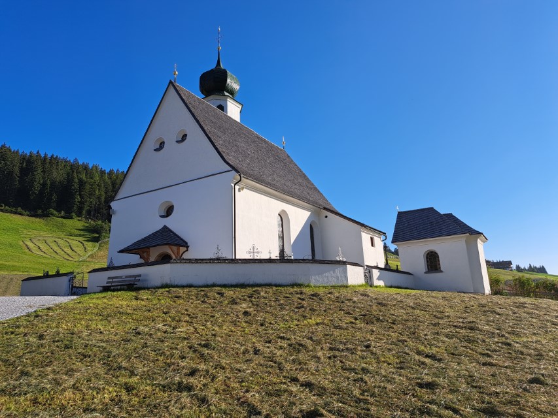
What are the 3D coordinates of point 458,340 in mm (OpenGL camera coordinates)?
(3515, -2585, -7543)

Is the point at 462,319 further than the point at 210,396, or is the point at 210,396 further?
the point at 462,319

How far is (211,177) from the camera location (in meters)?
16.4

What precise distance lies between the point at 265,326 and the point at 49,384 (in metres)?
4.10

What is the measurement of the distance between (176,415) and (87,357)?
93.6 inches

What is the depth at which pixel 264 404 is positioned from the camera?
4.60 meters

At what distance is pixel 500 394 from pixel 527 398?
318 mm

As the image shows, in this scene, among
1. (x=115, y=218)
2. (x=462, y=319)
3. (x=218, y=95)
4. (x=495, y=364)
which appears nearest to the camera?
(x=495, y=364)

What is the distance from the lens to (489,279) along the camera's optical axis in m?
27.1

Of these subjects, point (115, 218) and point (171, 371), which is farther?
point (115, 218)

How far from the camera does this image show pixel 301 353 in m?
6.51

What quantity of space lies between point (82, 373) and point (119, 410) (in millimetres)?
1276

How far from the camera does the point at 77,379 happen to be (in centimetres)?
511

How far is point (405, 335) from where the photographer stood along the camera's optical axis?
7750 millimetres

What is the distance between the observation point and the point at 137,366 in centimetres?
564

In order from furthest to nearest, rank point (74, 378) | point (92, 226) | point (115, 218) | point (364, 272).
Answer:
point (92, 226) → point (115, 218) → point (364, 272) → point (74, 378)

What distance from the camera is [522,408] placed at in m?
4.60

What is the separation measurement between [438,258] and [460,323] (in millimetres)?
13968

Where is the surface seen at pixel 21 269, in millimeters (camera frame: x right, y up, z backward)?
(-23203, -5461, -34719)

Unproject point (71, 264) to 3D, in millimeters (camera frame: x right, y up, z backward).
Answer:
(-22591, -6093, -41906)

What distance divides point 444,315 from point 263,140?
18.0 m

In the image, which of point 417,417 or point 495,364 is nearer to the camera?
point 417,417

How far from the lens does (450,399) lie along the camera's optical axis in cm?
479
